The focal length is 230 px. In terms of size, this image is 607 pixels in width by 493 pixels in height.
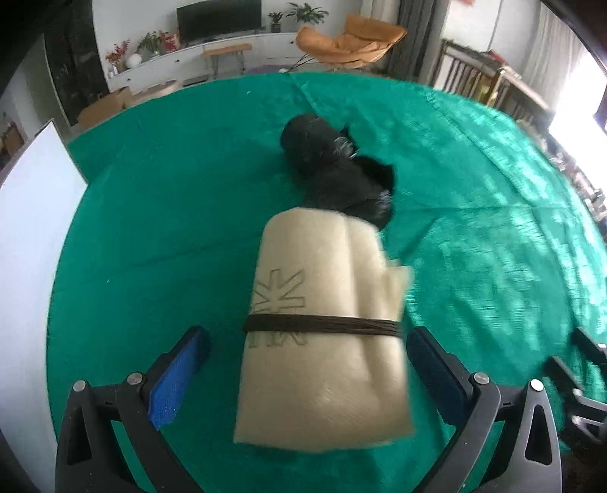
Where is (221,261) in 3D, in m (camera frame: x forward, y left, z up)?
(0.132, 0.050, -0.001)

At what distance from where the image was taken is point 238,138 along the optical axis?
0.639 feet

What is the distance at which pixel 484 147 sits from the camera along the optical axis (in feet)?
0.799

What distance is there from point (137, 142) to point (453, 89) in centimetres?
240.4

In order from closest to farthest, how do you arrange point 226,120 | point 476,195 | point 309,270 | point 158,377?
point 158,377
point 309,270
point 476,195
point 226,120

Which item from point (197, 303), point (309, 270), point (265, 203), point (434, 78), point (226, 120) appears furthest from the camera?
point (434, 78)

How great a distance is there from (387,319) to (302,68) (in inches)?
91.77

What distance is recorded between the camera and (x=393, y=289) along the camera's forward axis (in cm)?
10.0

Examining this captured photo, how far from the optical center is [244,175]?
16.9 centimetres

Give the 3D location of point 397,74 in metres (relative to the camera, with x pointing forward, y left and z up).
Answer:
(1.698, -0.928, 1.907)

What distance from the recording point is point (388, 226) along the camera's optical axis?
5.91 inches

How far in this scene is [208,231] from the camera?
14.2cm

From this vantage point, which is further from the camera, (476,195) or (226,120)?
(226,120)

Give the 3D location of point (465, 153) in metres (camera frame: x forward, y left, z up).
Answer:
(0.220, -0.199, 0.134)

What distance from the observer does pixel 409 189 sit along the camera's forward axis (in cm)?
17.1

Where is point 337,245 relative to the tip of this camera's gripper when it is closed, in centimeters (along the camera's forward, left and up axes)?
(-2.7, -1.4, 4.1)

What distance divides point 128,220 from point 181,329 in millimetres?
106

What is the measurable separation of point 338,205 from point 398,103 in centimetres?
28.2

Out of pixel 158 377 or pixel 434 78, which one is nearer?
pixel 158 377

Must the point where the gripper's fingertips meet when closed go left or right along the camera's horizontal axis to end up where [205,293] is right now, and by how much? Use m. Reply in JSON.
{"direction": "left", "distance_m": 0.056}

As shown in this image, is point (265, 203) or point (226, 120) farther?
point (226, 120)

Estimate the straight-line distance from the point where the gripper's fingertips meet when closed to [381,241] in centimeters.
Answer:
6.8

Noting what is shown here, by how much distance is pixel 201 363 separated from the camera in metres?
0.097

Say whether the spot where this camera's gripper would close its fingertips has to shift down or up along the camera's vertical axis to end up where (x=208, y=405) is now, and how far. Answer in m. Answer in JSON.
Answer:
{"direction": "down", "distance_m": 0.038}

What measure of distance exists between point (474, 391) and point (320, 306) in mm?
68

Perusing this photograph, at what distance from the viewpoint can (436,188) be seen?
176mm

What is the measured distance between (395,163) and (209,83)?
0.341m
